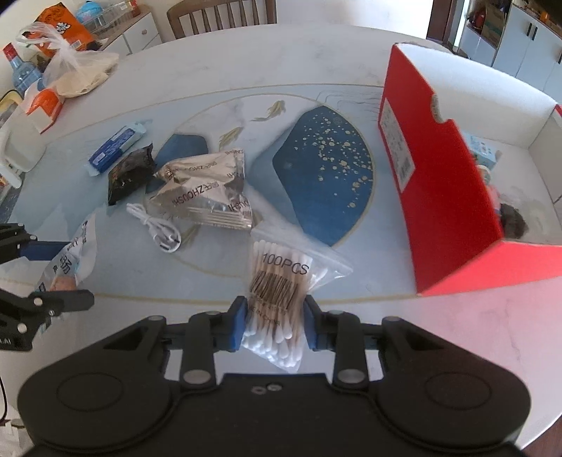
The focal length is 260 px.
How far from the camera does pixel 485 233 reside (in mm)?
93

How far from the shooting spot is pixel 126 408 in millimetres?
39

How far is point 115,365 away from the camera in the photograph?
0.170ft

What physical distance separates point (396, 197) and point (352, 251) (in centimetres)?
6.8

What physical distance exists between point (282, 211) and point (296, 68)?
0.792 ft

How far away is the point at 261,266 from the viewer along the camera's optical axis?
0.129 meters

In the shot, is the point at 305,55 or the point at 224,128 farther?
the point at 305,55

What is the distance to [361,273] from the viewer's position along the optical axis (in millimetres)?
179

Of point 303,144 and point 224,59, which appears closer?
point 303,144

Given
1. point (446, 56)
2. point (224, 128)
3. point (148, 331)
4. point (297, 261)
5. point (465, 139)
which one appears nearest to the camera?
point (148, 331)

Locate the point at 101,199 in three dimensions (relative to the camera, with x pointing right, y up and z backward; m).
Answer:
(-0.194, 0.038, -0.248)

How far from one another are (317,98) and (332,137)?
0.072 m

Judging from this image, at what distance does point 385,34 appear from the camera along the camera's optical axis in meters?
0.374

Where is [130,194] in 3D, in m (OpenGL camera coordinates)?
(-0.147, 0.040, -0.239)

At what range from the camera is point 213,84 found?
12.60 inches

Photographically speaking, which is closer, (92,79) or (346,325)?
(346,325)

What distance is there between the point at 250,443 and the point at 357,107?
31.0 cm

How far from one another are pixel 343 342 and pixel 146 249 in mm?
196

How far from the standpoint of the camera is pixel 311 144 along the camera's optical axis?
0.244 m

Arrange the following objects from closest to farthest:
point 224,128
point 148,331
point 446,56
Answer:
point 148,331 → point 446,56 → point 224,128

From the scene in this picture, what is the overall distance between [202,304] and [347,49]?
0.431m

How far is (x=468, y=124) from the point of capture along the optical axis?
0.226m

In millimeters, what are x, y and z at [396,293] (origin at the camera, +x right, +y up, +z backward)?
(89, -43, -169)
